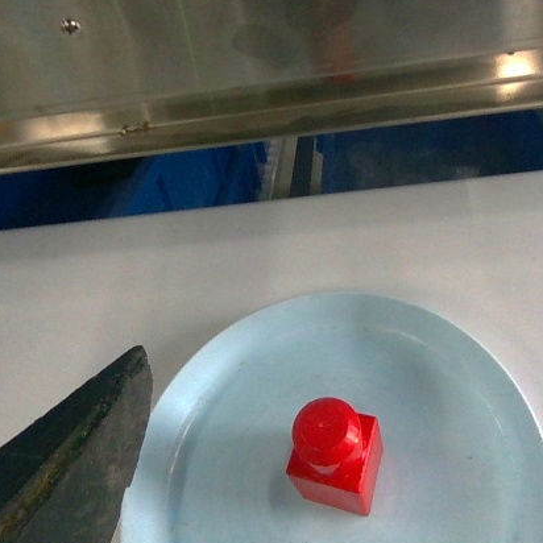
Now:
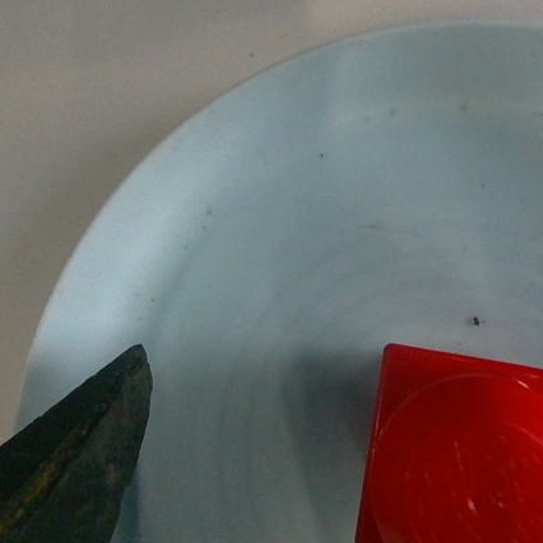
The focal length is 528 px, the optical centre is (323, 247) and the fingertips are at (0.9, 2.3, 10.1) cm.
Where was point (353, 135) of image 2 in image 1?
[315, 335]
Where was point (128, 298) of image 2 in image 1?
[197, 398]
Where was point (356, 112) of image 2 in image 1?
[317, 325]
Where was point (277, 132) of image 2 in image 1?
[280, 329]
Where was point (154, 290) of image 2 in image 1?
[209, 397]
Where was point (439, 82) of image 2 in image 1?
[355, 315]
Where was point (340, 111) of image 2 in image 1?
[310, 324]
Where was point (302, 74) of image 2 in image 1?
[294, 305]
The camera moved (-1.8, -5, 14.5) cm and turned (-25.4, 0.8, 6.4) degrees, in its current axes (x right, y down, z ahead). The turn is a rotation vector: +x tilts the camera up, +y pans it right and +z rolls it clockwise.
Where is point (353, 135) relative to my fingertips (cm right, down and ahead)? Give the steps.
Match in image 1: (315, 335)
Lens distortion: small
Without the rotation = (315, 335) rotated by (25.4, -0.8, -6.4) degrees = (304, 98)
Disparity in x = 304 - 353 = -49 px
Pixels from centre = 304 - 323 = -19 px
Depth = (focal length * move right - pixels from centre * move ahead) / disparity = (528 * (-1.8) - (-19) * 14.5) / (-49) = (-950.4 - (-275.5)) / (-49) = -674.9 / (-49) = 13.8 cm
Right of the camera = (x - centre x) * depth / focal length = (353 - 323) * 13.8 / 528 = 0.8 cm
Down from the camera = (y - centre y) * depth / focal length = (135 - 247) * 13.8 / 528 = -2.9 cm
From the fingertips = (right, down, depth) - fingertips = (0.8, -2.9, 13.8) - (0.9, 2.3, 10.1) = (-0.1, -5.2, 3.7) cm
Between the fingers? no
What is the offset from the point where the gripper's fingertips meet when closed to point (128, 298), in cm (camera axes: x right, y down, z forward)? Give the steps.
Match in image 1: (197, 398)
Lens distortion: small
Without the rotation = (197, 398) rotated by (25.4, -0.8, -6.4) degrees = (197, 173)
Disparity in y = 173 - 298 = -125 px
Pixels from centre = 173 - 247 = -74 px
Depth = (focal length * move down - pixels from centre * move ahead) / disparity = (528 * (-5) - (-74) * 14.5) / (-125) = (-2640 - (-1073)) / (-125) = -1567 / (-125) = 12.5 cm
Right of the camera = (x - centre x) * depth / focal length = (128 - 323) * 12.5 / 528 = -4.6 cm
Down from the camera = (y - centre y) * depth / focal length = (298 - 247) * 12.5 / 528 = 1.2 cm
From the fingertips = (right, down, depth) - fingertips = (-4.6, 1.2, 12.5) - (0.9, 2.3, 10.1) = (-5.5, -1.1, 2.4) cm
Between the fingers? no
